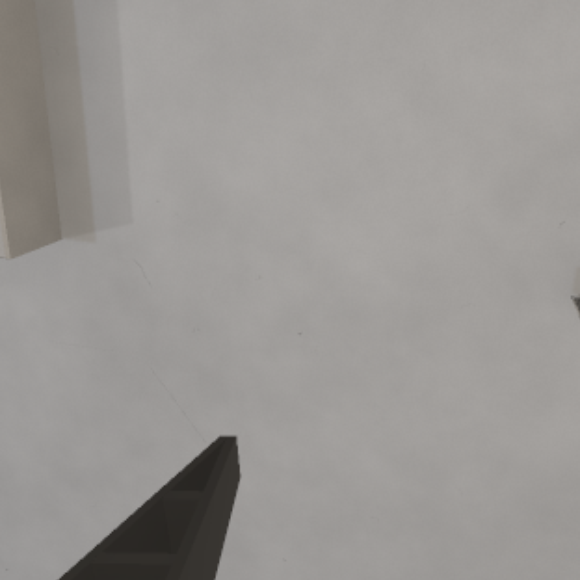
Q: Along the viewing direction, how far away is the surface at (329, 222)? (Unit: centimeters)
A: Around 22.9 centimetres.
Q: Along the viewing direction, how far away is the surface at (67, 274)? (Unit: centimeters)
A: Around 27.7 centimetres.
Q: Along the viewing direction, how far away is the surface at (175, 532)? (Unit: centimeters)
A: Around 9.7 centimetres.
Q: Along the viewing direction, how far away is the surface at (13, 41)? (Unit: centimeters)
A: Around 22.8 centimetres.
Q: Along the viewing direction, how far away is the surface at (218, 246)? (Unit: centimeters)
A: Around 24.8 centimetres.
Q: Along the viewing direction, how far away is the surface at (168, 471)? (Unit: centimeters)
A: Around 30.1 centimetres.
